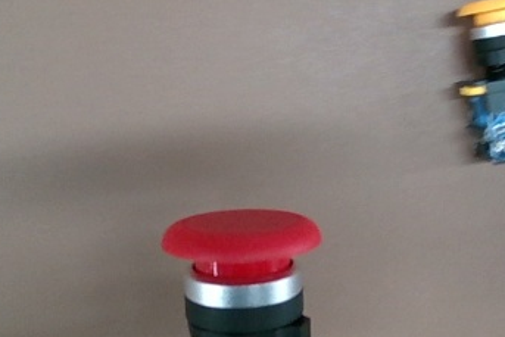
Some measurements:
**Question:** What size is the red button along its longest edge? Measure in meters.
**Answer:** ~0.036 m

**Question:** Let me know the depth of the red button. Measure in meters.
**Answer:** ~0.129 m

